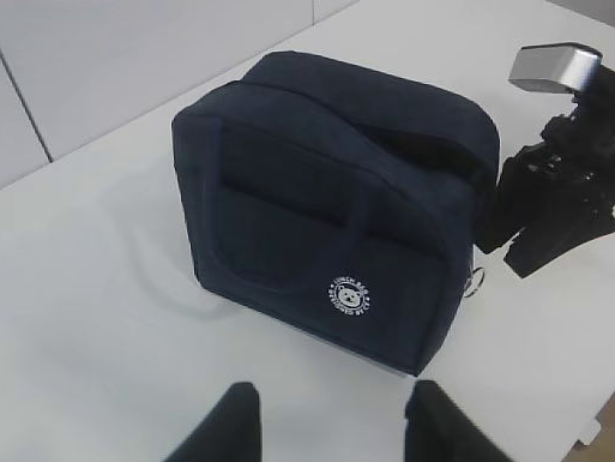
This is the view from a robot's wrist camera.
fingertip advance needed to reach the bag at pixel [333, 216]: 26 centimetres
